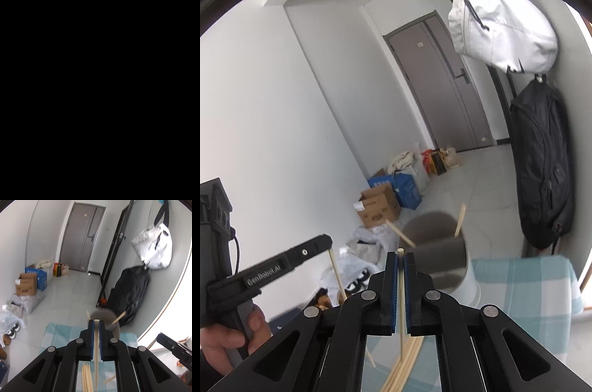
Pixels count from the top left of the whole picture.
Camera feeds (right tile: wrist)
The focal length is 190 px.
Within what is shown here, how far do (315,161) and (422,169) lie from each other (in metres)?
0.95

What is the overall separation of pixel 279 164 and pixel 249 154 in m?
0.21

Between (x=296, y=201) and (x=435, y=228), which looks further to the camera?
(x=296, y=201)

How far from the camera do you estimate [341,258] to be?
1.07 m

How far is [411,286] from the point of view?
8.3 cm

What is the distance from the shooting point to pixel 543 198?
34.5cm

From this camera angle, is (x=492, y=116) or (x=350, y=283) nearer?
(x=350, y=283)

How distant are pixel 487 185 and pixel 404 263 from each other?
1.50 meters

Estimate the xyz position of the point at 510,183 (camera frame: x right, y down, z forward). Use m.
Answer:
(0.911, -0.117, 1.284)

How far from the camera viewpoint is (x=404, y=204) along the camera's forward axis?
1.45 m

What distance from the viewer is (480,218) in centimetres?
111.1

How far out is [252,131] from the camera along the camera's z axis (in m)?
0.80

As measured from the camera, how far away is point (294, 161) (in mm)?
1024

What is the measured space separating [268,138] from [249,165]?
205mm

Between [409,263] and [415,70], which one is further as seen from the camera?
[415,70]

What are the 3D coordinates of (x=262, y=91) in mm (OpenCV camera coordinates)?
(-856, -694, 820)

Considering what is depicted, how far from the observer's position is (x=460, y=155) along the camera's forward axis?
2268 mm

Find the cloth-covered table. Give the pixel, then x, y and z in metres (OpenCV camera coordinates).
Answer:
[531,286], at (0.248, 0.160, 0.243)
